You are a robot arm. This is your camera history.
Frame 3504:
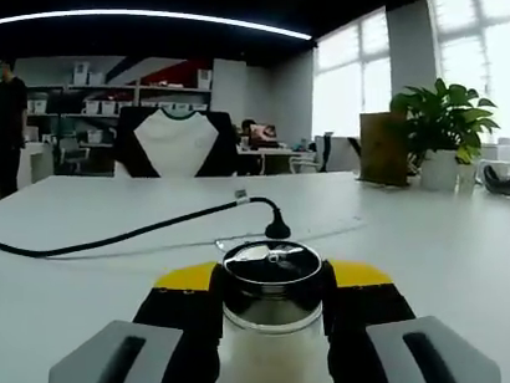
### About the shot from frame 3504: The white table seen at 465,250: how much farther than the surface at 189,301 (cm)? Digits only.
18

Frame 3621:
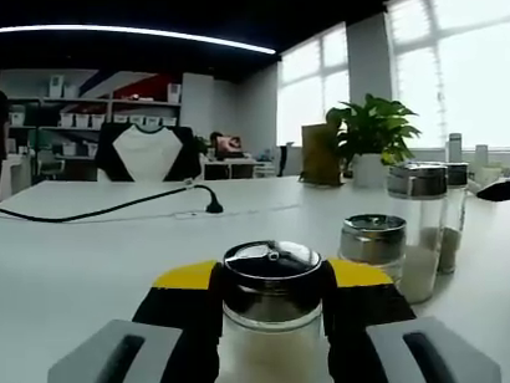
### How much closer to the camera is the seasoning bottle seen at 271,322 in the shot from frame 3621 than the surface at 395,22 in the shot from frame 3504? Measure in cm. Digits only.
213

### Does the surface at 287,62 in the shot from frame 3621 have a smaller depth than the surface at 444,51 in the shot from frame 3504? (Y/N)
N

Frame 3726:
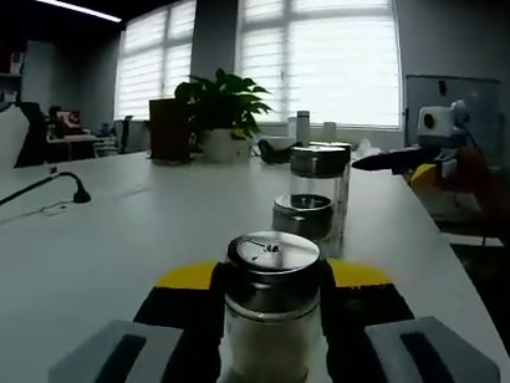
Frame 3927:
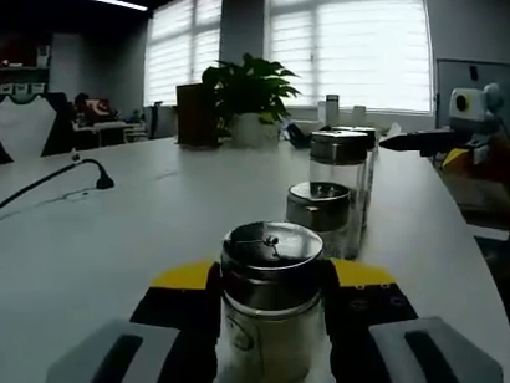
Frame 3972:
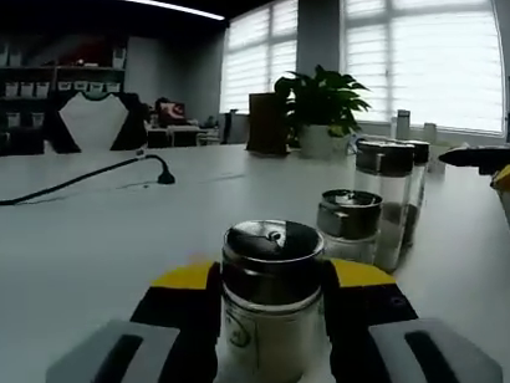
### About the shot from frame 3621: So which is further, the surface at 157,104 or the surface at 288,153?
surface at 157,104

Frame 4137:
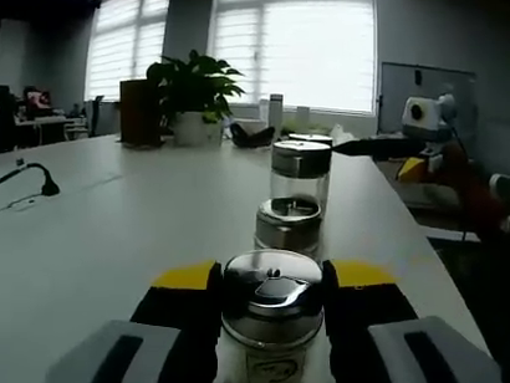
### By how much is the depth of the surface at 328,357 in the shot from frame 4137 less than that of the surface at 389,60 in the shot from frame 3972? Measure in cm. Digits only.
189

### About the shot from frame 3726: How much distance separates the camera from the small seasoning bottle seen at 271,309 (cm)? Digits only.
11

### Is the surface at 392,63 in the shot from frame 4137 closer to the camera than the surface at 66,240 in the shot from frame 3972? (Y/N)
N

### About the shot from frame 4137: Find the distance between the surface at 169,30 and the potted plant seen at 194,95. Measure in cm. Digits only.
236

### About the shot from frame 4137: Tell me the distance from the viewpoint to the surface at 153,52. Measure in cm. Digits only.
274

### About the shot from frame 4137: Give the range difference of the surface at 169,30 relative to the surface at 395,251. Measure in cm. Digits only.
226

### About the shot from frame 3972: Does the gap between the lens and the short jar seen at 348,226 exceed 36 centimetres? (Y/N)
N

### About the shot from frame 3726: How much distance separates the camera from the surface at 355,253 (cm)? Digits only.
29

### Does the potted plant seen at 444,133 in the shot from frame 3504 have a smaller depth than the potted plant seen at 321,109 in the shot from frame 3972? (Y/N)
Y

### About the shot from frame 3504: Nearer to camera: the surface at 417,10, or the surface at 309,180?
surface at 309,180

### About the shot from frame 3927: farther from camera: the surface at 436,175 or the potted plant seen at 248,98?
potted plant seen at 248,98

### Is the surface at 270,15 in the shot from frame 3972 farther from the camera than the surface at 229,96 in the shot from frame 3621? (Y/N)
N

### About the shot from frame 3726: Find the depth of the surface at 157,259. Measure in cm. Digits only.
27

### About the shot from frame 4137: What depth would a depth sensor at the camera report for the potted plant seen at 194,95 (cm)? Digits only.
90

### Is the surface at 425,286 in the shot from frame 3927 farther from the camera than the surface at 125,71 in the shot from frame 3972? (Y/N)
N

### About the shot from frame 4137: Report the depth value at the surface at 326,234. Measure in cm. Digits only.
32

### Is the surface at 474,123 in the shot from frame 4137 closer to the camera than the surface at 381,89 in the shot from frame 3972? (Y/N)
Y

